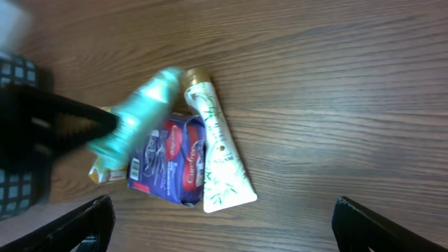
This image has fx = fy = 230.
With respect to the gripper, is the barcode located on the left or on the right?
Left.
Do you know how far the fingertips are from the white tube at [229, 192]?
231 mm.
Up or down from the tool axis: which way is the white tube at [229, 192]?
Down.
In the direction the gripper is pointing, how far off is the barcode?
223 mm.
